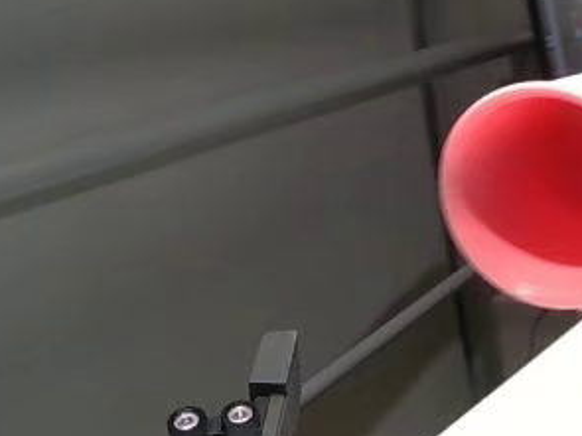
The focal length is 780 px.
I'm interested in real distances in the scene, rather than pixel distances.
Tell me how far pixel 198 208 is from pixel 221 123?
0.276 metres

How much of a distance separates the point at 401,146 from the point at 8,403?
0.756m

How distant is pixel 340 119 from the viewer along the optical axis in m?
1.238

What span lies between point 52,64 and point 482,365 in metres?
1.035

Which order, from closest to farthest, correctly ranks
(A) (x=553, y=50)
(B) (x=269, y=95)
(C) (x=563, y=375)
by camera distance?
(C) (x=563, y=375)
(B) (x=269, y=95)
(A) (x=553, y=50)

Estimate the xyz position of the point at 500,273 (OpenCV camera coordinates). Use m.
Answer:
(0.067, 0.018, 0.245)

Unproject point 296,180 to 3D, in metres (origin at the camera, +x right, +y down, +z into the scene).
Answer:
(0.012, -0.058, 1.177)

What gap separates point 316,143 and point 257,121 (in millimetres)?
387

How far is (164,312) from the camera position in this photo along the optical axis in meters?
1.014

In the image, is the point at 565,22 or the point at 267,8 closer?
the point at 565,22

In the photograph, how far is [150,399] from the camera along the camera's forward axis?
1.007 metres

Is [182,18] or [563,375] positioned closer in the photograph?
[563,375]

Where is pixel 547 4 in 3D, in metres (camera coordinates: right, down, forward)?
(0.341, -0.284, 0.976)

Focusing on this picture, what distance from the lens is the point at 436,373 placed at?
1.485 m

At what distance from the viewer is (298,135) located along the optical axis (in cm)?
117.1

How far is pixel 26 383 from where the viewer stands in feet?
2.913

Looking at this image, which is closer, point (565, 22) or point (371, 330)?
point (565, 22)

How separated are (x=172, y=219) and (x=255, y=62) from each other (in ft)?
0.867

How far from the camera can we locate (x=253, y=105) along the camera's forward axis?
82.0 cm

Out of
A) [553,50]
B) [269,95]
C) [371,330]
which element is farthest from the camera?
[371,330]

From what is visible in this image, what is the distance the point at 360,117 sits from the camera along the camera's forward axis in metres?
1.275

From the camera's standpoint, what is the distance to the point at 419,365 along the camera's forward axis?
144.4 cm

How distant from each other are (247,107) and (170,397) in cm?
41.5
